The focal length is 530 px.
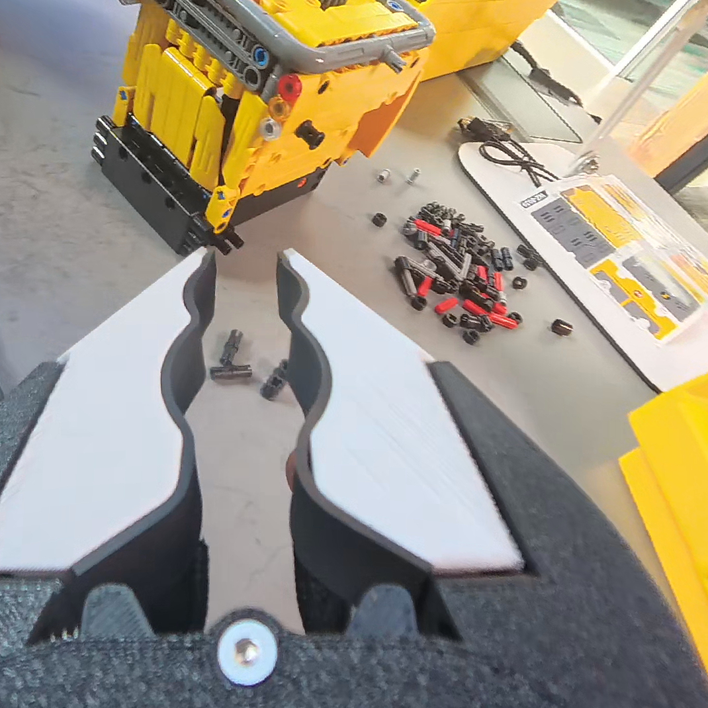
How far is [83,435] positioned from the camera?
2.94 inches

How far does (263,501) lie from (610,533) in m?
0.13

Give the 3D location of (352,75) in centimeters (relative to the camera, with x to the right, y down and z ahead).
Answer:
(-0.2, -9.8, 18.1)

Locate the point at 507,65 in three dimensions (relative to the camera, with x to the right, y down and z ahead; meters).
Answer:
(0.154, -0.309, 0.579)

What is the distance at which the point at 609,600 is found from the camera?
69 mm

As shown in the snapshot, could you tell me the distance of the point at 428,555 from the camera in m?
0.07

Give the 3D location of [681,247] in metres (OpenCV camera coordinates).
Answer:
(0.257, -0.092, 0.491)

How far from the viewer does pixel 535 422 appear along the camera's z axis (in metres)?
0.28

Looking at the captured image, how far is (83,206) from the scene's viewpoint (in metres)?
0.21

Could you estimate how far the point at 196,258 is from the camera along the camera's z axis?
12.0 centimetres

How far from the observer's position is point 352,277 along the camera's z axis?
270 millimetres

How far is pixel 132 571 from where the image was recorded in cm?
6.6

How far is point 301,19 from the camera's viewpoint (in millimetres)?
164
